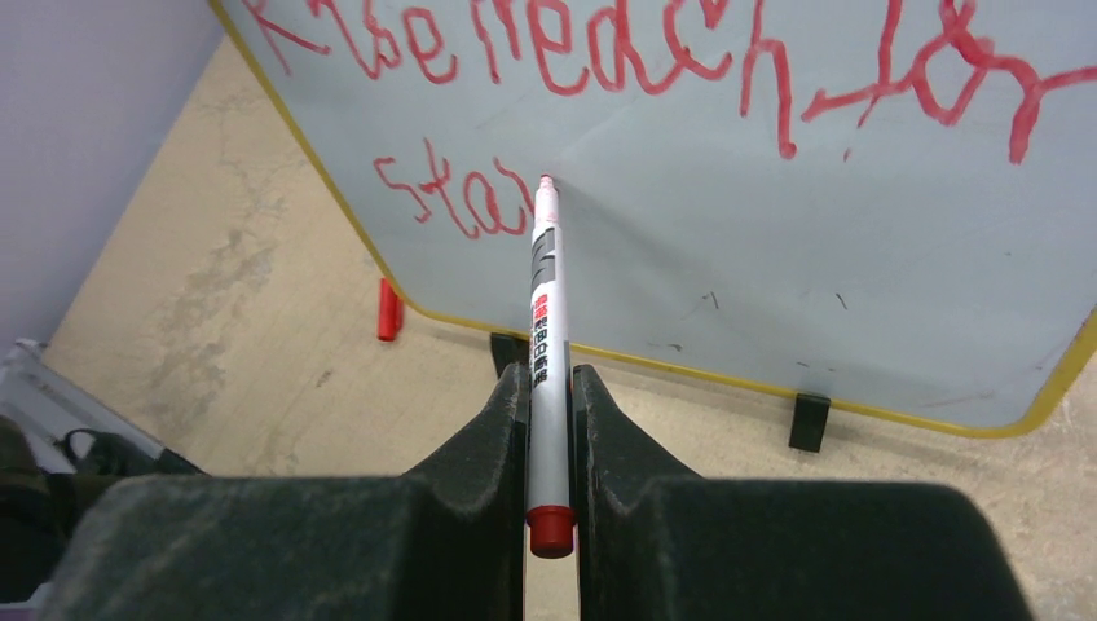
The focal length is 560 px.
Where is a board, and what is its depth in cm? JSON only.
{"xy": [802, 259], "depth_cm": 18.1}
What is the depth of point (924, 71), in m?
0.13
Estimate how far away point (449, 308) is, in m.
0.32
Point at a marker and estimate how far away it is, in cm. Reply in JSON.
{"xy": [545, 298], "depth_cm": 15.6}
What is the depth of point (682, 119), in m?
0.16
